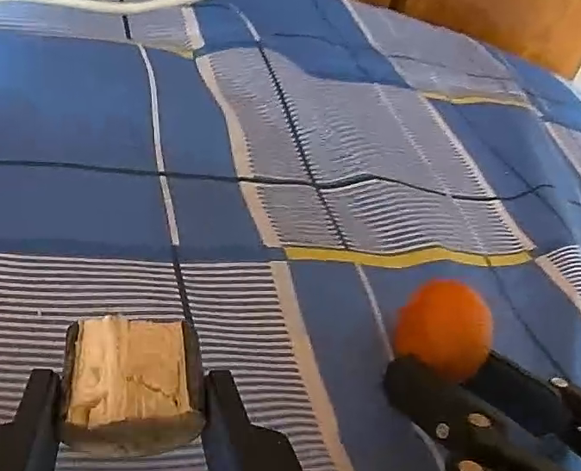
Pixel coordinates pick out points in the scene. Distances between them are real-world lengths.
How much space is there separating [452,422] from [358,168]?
0.158m

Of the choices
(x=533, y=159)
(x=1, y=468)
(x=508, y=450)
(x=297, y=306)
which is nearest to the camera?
(x=1, y=468)

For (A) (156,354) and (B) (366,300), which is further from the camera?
(B) (366,300)

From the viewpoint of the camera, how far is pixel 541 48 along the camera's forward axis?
0.647m

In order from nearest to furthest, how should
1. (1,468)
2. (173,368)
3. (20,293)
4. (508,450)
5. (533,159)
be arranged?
(1,468) < (173,368) < (508,450) < (20,293) < (533,159)

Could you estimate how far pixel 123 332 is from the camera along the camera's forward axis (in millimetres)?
107

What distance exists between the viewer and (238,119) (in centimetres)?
27.2

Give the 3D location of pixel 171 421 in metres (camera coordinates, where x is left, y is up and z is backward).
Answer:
(0.023, -0.038, -0.101)

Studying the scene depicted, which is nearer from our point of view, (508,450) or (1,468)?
(1,468)

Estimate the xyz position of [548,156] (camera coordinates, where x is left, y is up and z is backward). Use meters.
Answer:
(-0.223, 0.064, -0.406)

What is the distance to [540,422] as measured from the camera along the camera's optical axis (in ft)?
0.579

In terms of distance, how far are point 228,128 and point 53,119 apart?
87 millimetres

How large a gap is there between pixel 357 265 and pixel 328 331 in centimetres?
4.1

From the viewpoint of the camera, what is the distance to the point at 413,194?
0.939ft

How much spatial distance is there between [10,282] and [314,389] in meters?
0.111

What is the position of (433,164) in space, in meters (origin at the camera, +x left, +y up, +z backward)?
(-0.090, 0.042, -0.317)

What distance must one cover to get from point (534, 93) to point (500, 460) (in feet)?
1.565

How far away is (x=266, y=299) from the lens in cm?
20.0

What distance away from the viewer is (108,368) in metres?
0.101

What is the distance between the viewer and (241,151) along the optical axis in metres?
0.256

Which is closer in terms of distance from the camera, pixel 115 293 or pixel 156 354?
pixel 156 354

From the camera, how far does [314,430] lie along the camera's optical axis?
166 mm

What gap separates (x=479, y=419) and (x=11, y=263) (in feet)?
0.534
